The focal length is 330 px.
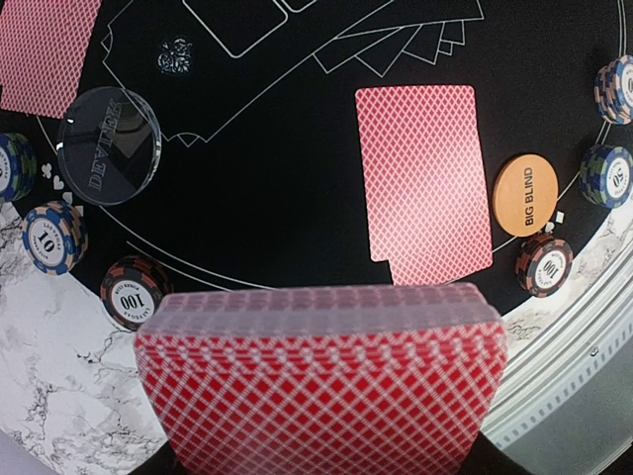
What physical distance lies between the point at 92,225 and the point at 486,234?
22.2 centimetres

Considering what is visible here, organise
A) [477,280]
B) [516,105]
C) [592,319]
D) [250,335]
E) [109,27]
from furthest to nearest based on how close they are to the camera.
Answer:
[592,319] → [477,280] → [516,105] → [109,27] → [250,335]

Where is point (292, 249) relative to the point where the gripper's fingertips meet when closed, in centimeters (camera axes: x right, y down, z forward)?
(-1.6, -5.0, 7.7)

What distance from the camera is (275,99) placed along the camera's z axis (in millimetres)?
144

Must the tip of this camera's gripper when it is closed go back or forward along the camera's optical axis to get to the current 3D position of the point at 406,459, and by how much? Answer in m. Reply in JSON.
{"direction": "back", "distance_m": 0.036}

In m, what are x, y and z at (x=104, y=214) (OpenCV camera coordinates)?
(-0.118, -0.016, 0.154)

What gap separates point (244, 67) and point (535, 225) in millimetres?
182

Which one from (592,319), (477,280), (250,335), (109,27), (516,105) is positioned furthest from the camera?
(592,319)

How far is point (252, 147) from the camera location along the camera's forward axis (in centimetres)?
15.1

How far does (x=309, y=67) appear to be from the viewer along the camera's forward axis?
14.0cm

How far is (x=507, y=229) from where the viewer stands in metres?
0.173

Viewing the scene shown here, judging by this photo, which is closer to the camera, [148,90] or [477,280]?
[148,90]

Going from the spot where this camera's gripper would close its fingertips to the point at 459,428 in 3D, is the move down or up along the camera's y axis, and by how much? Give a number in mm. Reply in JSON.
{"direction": "up", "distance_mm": 17}

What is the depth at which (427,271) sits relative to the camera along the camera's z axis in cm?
18.1

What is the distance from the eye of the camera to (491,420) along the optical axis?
0.805ft

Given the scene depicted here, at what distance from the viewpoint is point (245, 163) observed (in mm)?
153

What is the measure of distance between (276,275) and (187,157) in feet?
0.249

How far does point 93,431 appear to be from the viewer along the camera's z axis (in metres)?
0.219

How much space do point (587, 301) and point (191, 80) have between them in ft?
1.021

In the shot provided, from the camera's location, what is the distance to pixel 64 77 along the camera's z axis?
126mm

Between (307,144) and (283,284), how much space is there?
0.242 ft

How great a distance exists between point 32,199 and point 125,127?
8.5 cm

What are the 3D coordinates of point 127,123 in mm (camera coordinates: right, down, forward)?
(-93, -58, 133)

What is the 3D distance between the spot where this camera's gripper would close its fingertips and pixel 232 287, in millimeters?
101

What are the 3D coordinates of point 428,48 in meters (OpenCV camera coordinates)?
(0.052, -0.096, 0.139)

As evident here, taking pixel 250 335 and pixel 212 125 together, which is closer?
pixel 250 335

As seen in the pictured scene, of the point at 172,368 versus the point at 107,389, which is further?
the point at 107,389
